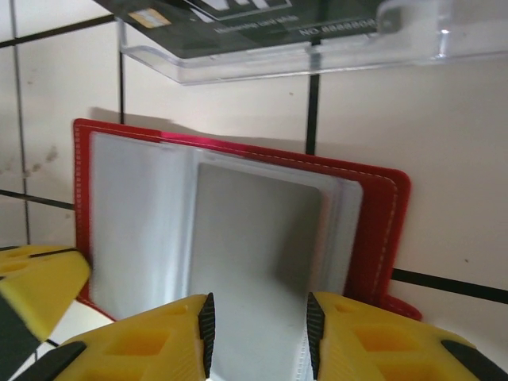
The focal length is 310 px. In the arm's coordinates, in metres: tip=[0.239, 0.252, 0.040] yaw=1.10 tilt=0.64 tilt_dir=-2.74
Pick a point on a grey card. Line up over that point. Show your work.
Grey card: pixel (254, 238)
Going straight down, the gripper lands at: (282, 292)
Error right in the image ~ -0.011 m
Error up in the image ~ 0.018 m
Image right, in the arm's axes = (cos(yaw), sin(yaw)) = (cos(1.10), sin(1.10)) = (0.454, 0.891)
Image up, in the arm's axes = (-sin(yaw), cos(yaw)) = (-0.891, 0.454)
Move = error right * image right + error up * image up = -0.011 * (0.454, 0.891) + 0.018 * (-0.891, 0.454) = (-0.021, -0.002) m
Goal = tip + move = (0.239, 0.252) + (-0.021, -0.002) = (0.218, 0.250) m
Distance to move = sqrt((-0.021)**2 + (-0.002)**2) = 0.021 m
Already lined up (within 0.02 m)? 0.021 >= 0.02, so no
